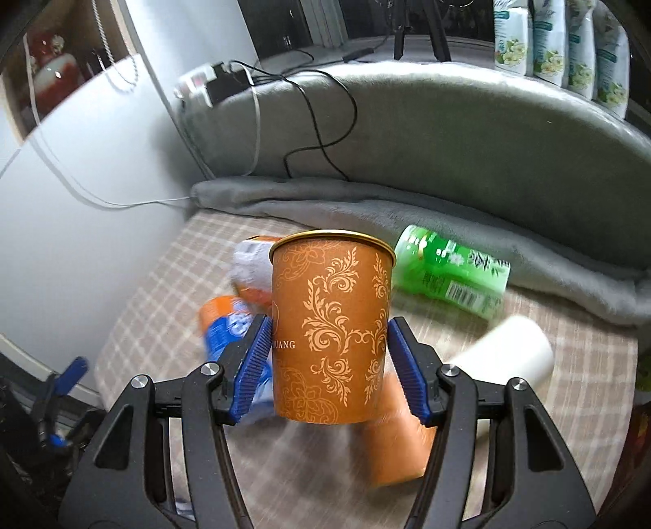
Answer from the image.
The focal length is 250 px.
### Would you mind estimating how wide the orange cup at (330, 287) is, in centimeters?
Around 5.1 centimeters

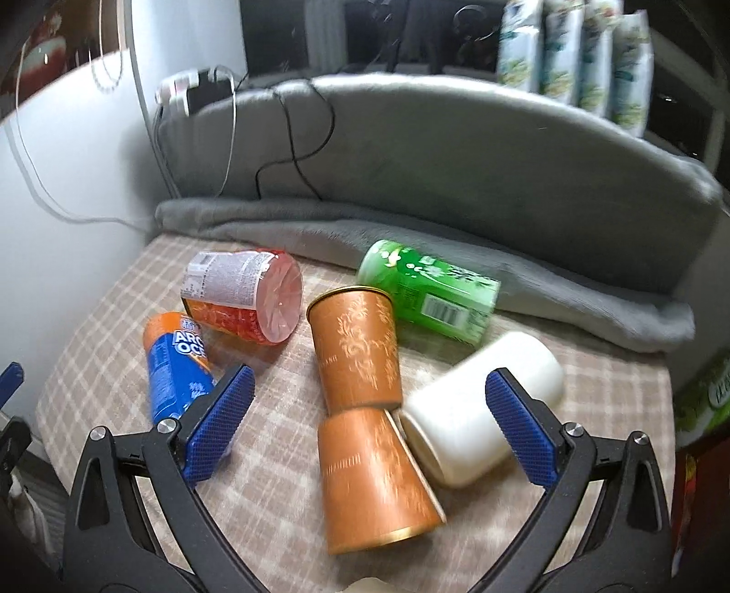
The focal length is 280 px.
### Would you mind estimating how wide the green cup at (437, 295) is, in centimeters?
Around 5.7 centimeters

